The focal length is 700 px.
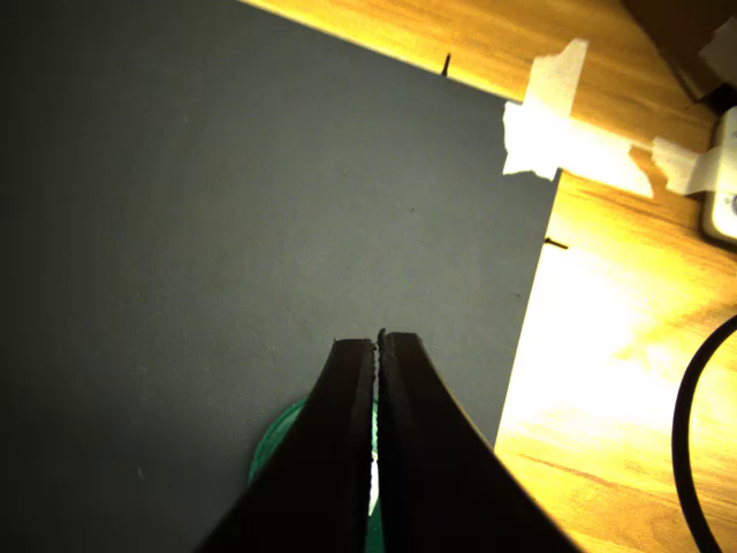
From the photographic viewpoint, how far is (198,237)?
26.9 centimetres

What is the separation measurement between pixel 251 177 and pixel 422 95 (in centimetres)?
7.7

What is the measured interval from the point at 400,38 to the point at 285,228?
9.2 cm

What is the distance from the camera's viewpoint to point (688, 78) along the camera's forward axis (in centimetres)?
29.8

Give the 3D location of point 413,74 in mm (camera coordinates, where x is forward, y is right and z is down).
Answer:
(285, 18, -82)

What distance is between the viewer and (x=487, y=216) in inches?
11.17

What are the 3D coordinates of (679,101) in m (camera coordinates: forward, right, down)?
(0.300, 0.132, -0.074)

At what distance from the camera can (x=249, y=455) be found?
267 millimetres

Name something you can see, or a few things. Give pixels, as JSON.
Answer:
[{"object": "lid", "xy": [273, 442]}]

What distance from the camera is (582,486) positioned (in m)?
0.283

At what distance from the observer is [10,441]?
25.5 cm

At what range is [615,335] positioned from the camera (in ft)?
0.949

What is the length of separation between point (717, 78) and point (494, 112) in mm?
91

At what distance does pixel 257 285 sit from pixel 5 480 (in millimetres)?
114

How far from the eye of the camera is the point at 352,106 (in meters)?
0.280
